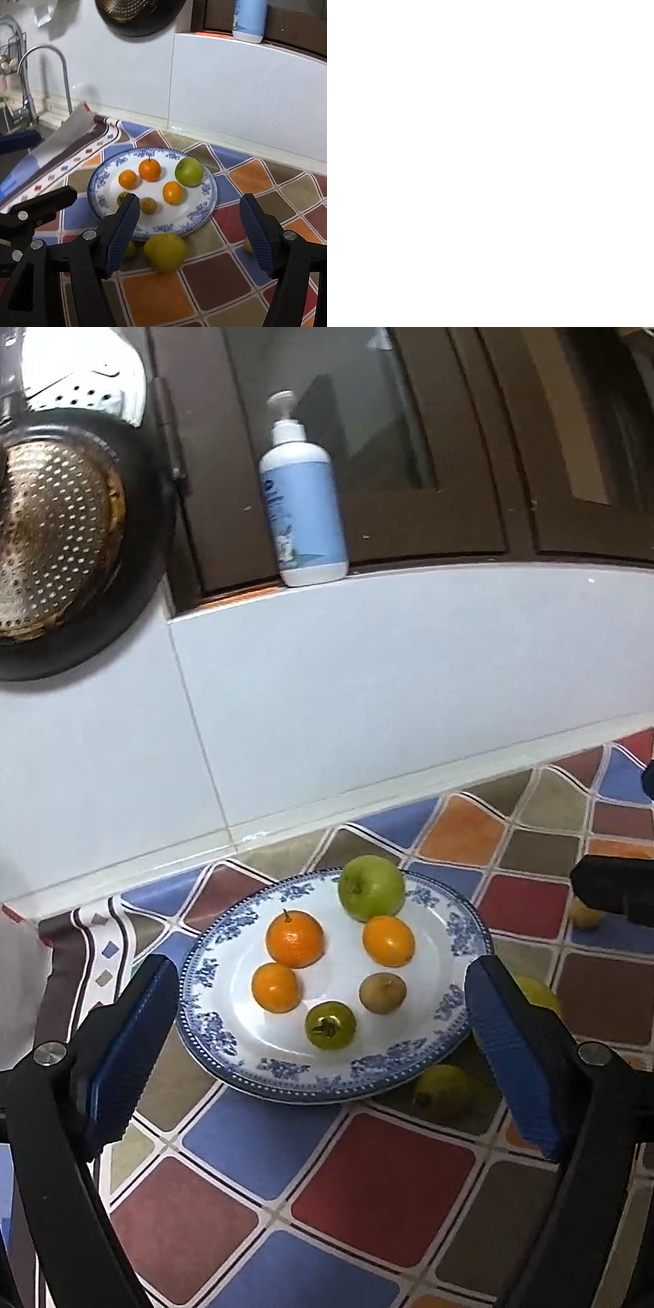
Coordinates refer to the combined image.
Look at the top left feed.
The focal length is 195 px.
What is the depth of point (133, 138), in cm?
43.8
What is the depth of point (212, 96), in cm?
36.6
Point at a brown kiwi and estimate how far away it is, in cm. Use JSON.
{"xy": [148, 205], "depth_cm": 26.9}
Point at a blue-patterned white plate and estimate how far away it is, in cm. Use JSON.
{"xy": [205, 204], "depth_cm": 29.2}
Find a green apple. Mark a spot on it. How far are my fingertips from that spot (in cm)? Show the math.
Where the fingertips would meet: at (191, 197), depth ≈ 12.9 cm
Green apple: at (189, 171), depth ≈ 31.6 cm
Ahead = object depth − fingertip depth = 31.6 − 12.9 = 18.7 cm
Right of the fingertips ≈ -0.1 cm
Down from the fingertips ≈ 0.9 cm
Straight-line distance = √(ahead² + right² + down²) = √(18.7² + (-0.1)² + 0.9²) = 18.7 cm
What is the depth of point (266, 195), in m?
0.334
